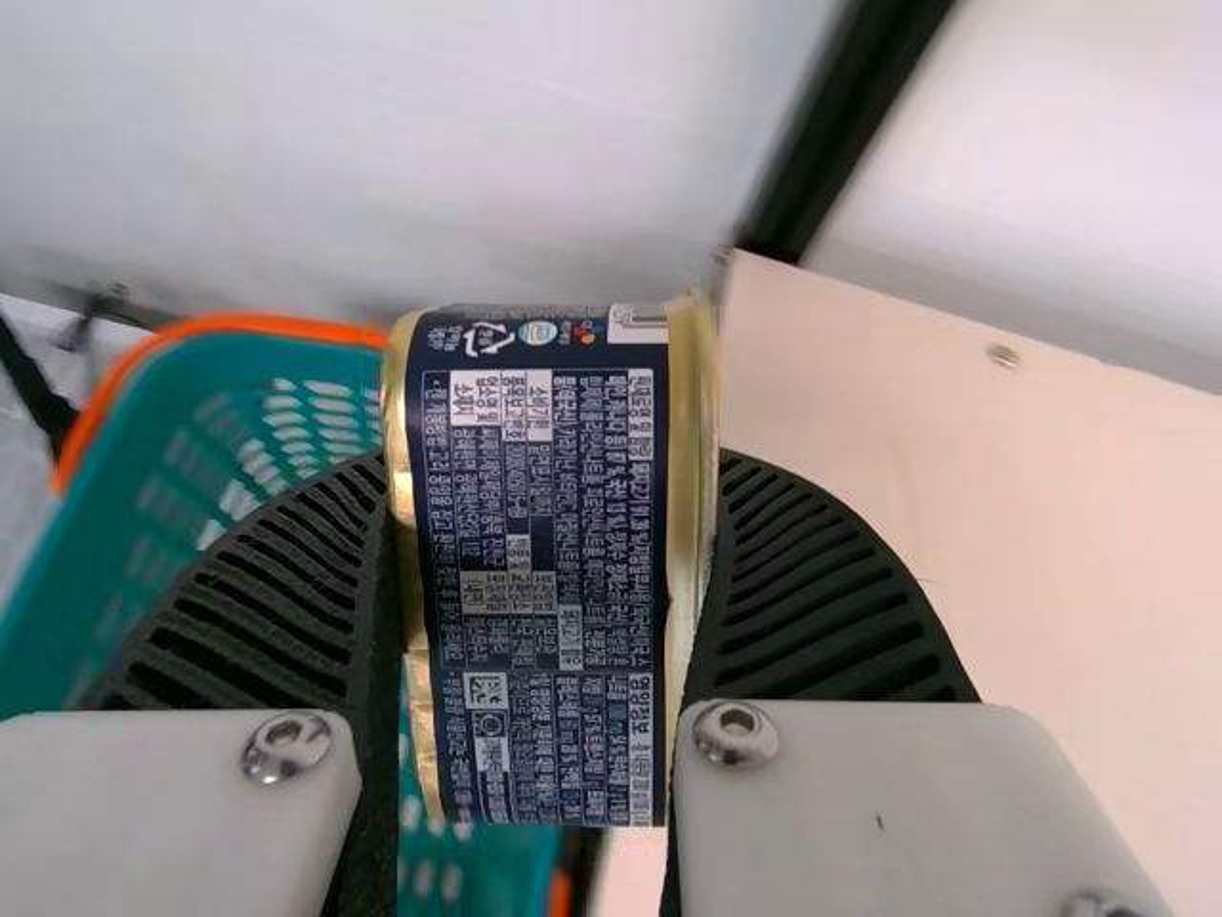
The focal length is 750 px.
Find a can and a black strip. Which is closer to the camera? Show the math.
Can: pixel (548, 434), depth ≈ 10.8 cm
Black strip: pixel (881, 39), depth ≈ 31.6 cm
Depths: 10.8 < 31.6
Closer to the camera: can
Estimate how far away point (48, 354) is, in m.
0.65
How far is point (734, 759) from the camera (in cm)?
6.5
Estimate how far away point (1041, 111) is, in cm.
36.8
